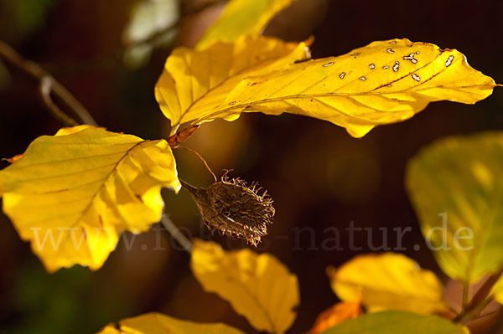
**Judging by the image, how wide do you think the beech nut husk is?**
1.4 centimeters.

**The autumn leaf at pixel <333, 87>, length end to end?**
7.7 centimeters.

**Determine the length of the beech nut husk.**
2.5 centimeters.

**What distance is the autumn leaf at pixel <333, 87> from the camera at?**
18.6 centimeters.

